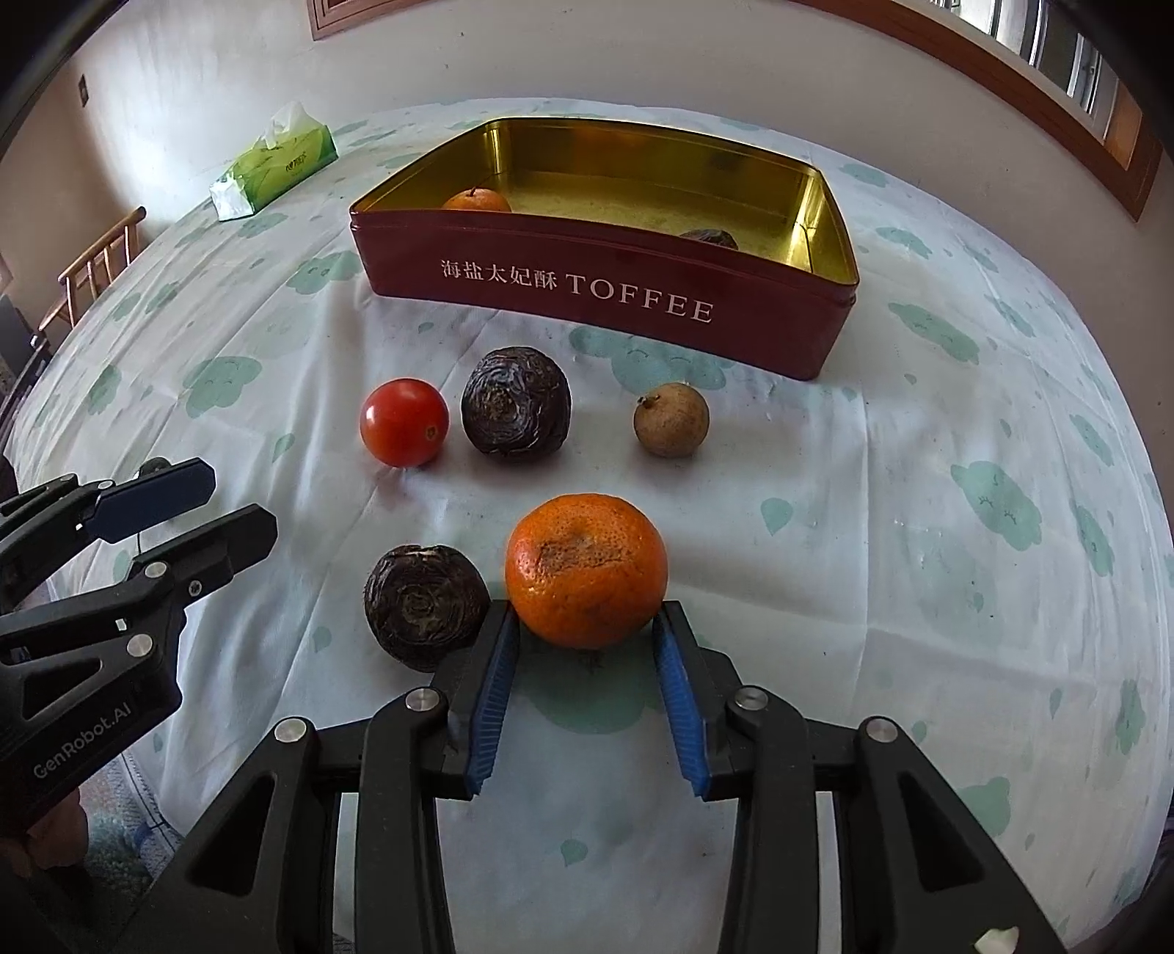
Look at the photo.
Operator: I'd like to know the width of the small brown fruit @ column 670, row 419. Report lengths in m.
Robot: 0.025
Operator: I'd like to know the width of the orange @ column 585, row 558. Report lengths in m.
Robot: 0.039
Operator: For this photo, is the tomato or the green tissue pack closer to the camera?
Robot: tomato
